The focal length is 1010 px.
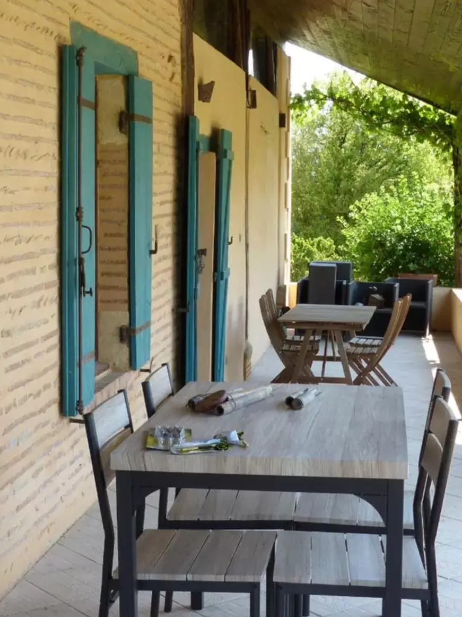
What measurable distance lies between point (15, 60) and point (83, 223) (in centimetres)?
109

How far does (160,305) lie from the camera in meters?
6.45

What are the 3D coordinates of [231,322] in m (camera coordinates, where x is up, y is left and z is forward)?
(-0.12, 0.00, 8.83)

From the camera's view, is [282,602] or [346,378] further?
[346,378]

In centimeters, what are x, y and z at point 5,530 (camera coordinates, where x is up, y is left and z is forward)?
(-81, 83, 372)

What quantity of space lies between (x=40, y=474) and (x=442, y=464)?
201 centimetres

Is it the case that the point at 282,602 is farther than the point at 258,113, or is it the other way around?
the point at 258,113

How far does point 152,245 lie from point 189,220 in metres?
0.89

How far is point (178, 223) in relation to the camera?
6918 millimetres

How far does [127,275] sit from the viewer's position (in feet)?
17.8

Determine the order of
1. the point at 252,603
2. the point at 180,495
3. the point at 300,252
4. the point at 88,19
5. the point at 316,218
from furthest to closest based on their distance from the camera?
the point at 316,218, the point at 300,252, the point at 88,19, the point at 180,495, the point at 252,603

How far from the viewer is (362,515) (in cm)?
313

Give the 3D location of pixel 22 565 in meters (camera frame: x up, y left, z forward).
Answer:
(-0.99, 0.80, 3.89)

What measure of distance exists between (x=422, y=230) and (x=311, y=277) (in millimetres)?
3011

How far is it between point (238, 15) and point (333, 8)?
939mm

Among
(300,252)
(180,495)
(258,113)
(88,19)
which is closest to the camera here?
(180,495)

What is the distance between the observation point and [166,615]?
352 centimetres

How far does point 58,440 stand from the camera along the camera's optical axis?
14.5 ft

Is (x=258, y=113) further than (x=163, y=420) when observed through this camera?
Yes

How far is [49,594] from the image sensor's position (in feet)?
12.2

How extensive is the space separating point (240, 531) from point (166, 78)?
400 cm

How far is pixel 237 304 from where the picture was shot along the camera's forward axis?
9.29 meters

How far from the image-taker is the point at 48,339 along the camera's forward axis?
13.8 feet
